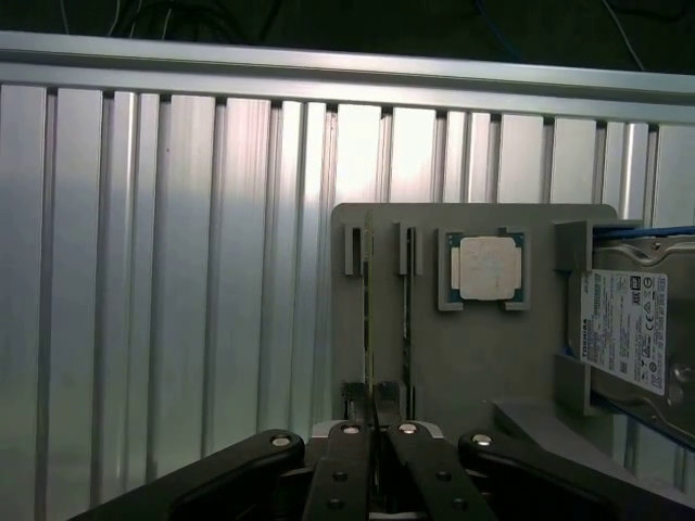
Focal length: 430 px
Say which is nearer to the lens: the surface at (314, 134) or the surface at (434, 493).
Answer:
surface at (434, 493)
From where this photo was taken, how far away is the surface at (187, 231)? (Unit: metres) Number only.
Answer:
0.307
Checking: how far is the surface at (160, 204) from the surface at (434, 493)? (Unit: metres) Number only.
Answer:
0.287
